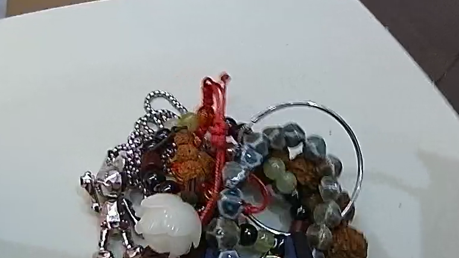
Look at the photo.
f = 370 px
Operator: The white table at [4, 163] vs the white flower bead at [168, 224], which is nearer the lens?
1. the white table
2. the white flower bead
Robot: 2.
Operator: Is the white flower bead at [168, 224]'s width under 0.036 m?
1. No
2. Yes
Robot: 2.
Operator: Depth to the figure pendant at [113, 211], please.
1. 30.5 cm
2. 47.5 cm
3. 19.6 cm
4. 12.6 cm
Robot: 4.
